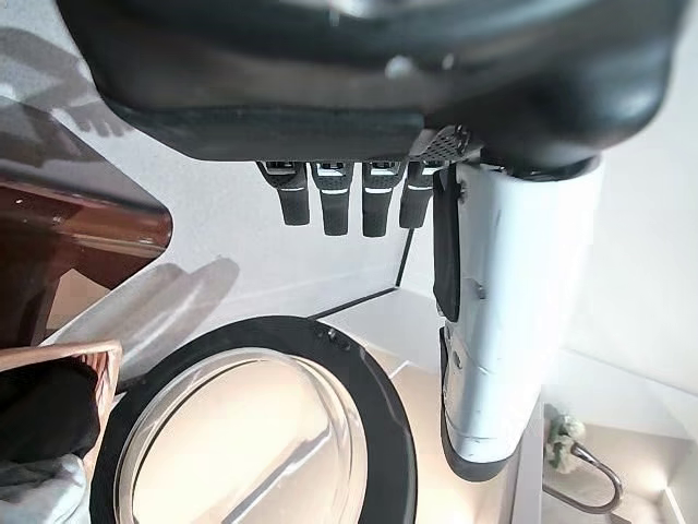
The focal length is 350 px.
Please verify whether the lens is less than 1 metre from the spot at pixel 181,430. yes
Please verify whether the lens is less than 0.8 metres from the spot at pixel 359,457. yes
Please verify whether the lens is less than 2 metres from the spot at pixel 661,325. yes
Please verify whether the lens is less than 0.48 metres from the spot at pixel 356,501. yes
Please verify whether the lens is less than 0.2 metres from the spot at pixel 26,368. no
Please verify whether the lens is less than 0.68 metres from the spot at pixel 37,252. yes
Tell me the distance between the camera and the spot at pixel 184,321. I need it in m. 0.794
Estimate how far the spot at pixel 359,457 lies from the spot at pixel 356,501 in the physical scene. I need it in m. 0.041
